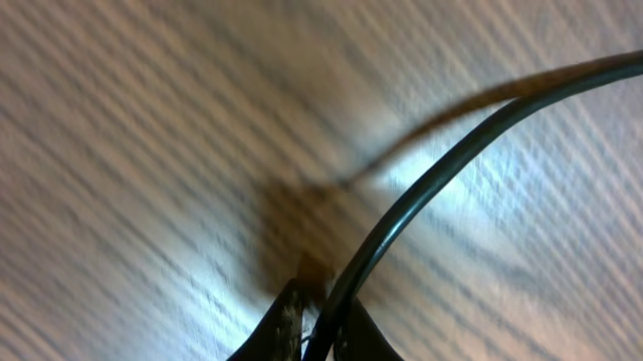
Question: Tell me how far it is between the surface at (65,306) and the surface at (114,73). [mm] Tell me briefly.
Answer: Between the surface at (65,306) and the surface at (114,73), the distance is 76 mm.

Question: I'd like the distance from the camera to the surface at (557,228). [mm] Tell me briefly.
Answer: From the lens, the surface at (557,228) is about 94 mm away.

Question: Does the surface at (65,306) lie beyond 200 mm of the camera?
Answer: No.

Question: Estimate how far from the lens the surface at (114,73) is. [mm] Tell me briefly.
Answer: The surface at (114,73) has a depth from the camera of 88 mm.

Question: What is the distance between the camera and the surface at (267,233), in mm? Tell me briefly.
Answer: From where the picture was taken, the surface at (267,233) is about 96 mm away.

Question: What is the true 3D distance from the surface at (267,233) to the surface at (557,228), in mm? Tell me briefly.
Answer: The estimated distance from the surface at (557,228) to the surface at (267,233) is 84 mm.

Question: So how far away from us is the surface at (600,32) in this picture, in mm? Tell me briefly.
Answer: From where the picture was taken, the surface at (600,32) is about 83 mm away.

